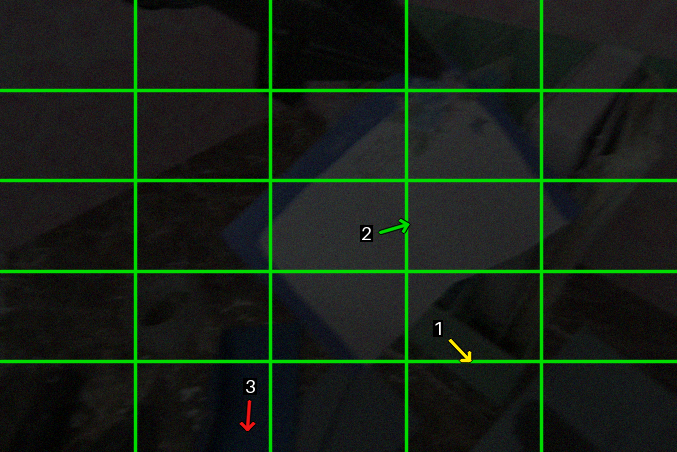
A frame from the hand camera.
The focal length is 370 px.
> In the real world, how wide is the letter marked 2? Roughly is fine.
17 centimeters
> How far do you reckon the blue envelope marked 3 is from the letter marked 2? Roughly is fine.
31 centimeters
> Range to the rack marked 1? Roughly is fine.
40 centimeters
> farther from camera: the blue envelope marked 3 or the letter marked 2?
The blue envelope
